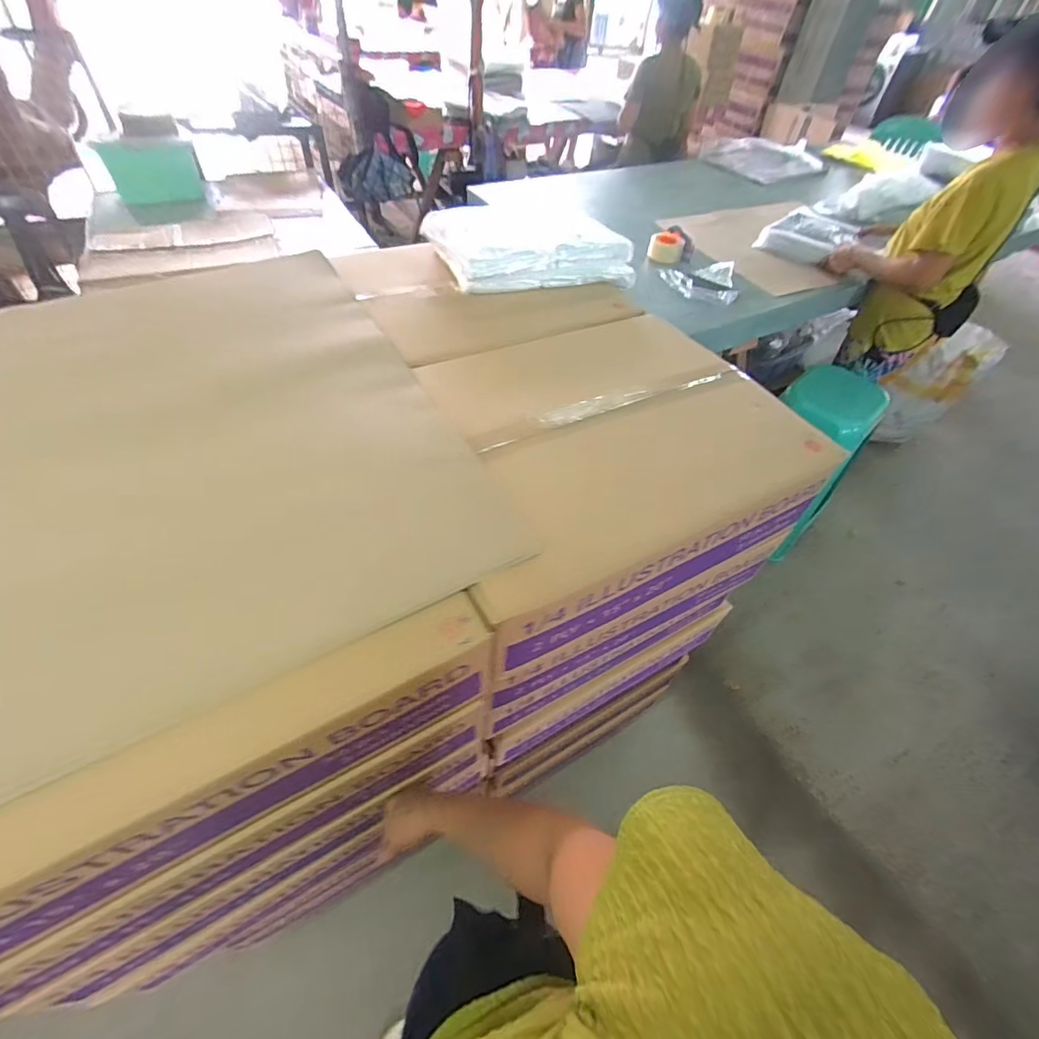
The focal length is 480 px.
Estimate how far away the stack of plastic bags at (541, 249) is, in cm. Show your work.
Endpoints: (433, 248), (633, 248)
Real span ≈ 37.6 cm
Span in the image = 633 − 433 = 200 px
Depth = focal length × real span ÷ span in the image = 480 × 37.6 ÷ 200 = 90.2 cm
